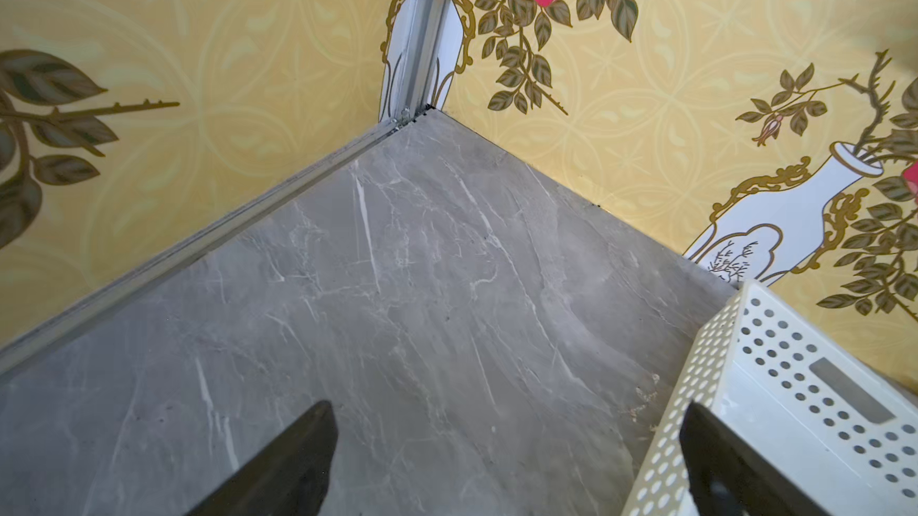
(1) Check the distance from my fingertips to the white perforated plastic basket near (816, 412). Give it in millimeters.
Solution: 432
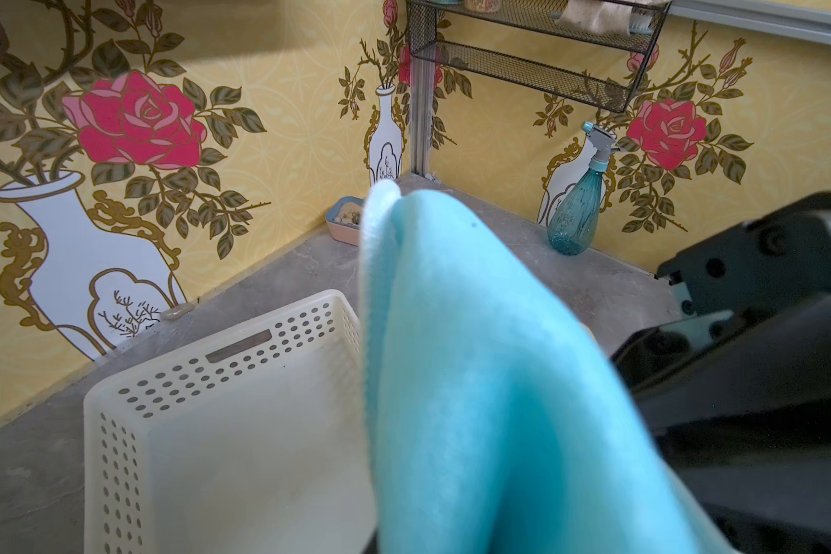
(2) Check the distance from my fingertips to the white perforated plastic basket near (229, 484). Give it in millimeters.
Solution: 368
